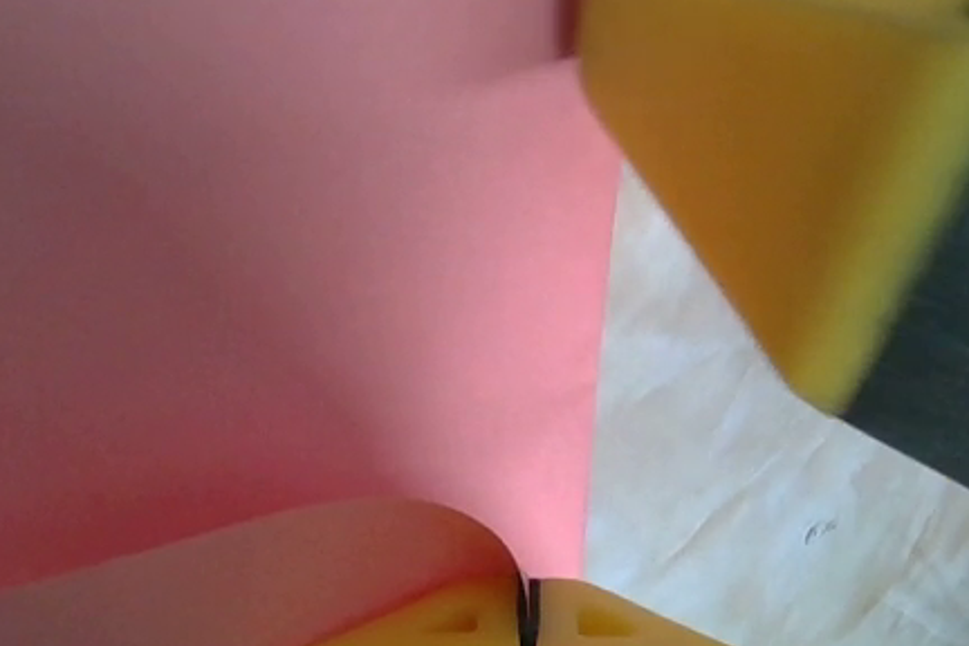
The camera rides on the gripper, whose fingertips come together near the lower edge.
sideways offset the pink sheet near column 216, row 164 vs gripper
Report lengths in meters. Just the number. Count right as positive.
-0.026
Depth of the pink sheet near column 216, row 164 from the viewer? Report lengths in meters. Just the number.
0.073
